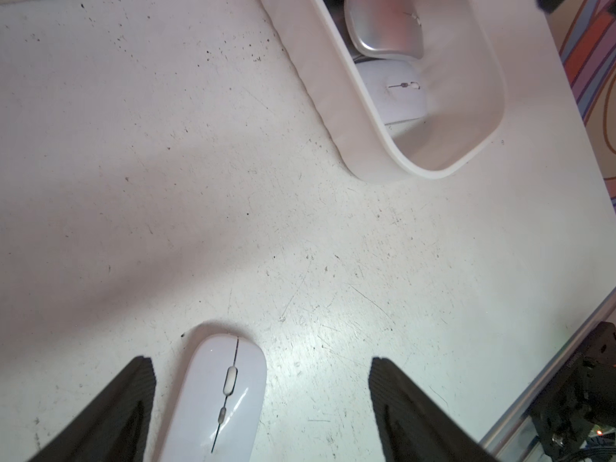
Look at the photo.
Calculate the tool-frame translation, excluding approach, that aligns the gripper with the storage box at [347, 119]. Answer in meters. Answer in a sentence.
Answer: The alignment correction needed for the storage box at [347, 119] in the gripper frame is 0.061 m right and 0.066 m up.
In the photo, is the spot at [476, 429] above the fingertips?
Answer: No.
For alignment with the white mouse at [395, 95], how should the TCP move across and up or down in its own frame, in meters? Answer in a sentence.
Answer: Aligning the claw with the white mouse at [395, 95] in the gripper frame takes 0.116 m right and 0.081 m up.
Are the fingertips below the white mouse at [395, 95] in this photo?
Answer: Yes.
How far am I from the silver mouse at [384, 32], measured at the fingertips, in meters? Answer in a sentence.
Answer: From the fingertips, the distance to the silver mouse at [384, 32] comes to 0.257 m.
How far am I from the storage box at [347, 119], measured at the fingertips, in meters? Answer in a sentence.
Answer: From the fingertips, the distance to the storage box at [347, 119] comes to 0.179 m.
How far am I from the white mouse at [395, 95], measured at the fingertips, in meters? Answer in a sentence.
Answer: From the fingertips, the distance to the white mouse at [395, 95] comes to 0.246 m.
